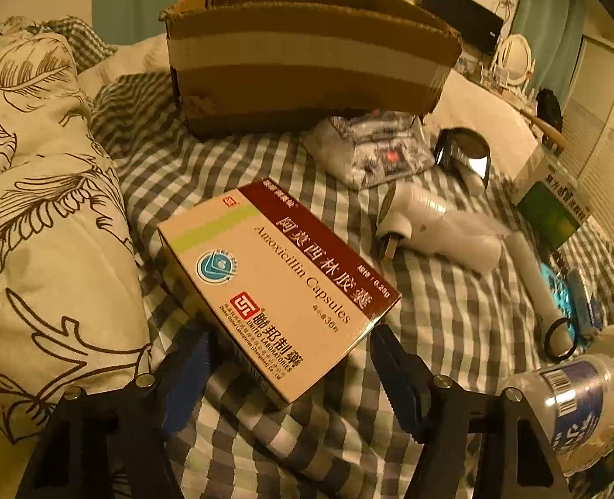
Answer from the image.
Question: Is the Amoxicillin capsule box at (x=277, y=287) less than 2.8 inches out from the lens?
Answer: no

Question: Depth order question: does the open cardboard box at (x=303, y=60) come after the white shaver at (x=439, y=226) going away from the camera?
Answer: yes

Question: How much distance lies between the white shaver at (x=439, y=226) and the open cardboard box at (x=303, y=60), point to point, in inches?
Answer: roughly 6.6 inches

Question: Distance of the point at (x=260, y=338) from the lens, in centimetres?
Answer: roughly 9.1 centimetres

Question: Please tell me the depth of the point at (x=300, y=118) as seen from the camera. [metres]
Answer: roughly 0.238 metres

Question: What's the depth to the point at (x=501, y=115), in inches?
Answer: roughly 15.9 inches

